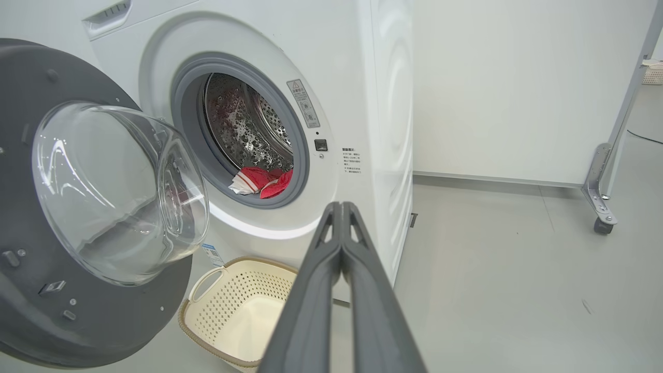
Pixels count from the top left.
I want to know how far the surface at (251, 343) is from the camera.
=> ~665 millimetres
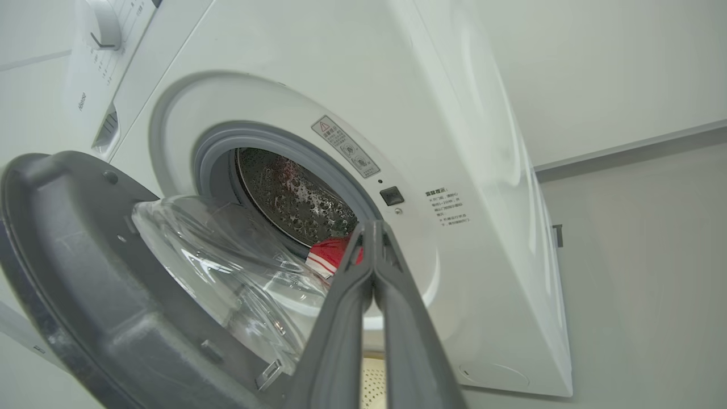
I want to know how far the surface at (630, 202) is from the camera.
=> ~688 millimetres
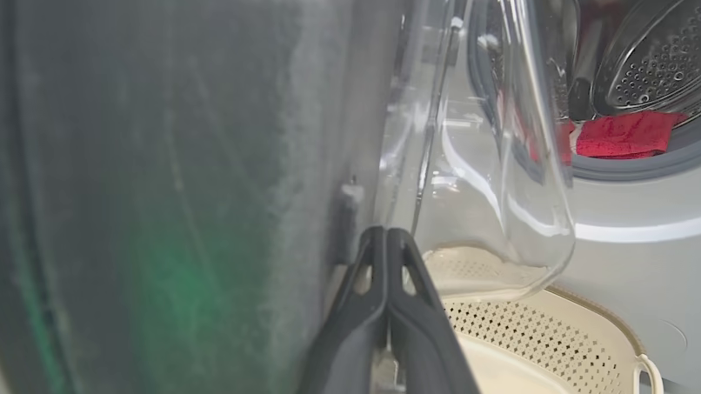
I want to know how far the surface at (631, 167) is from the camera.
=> ~458 millimetres
